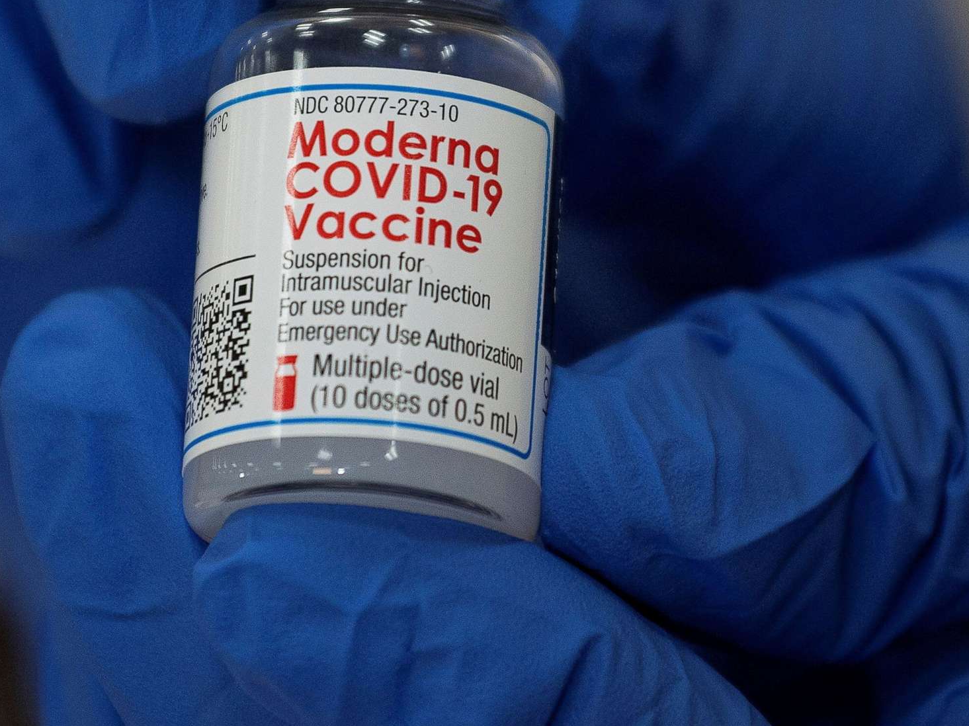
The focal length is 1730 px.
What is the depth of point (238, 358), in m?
0.111
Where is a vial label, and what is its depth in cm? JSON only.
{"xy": [372, 264], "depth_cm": 11.0}
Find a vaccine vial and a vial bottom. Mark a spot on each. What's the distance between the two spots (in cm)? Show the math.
Vaccine vial: pixel (379, 164), depth ≈ 11.0 cm
Vial bottom: pixel (358, 480), depth ≈ 10.9 cm
Difference in the image plane ≈ 2.0 cm
Depth difference = 11.0 - 10.9 = 0.1 cm
Straight-line distance = √(difference in the image plane² + depth difference²) = √(2.0² + 0.1²) = 2.0 cm
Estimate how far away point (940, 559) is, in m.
0.135
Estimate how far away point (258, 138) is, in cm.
11.3
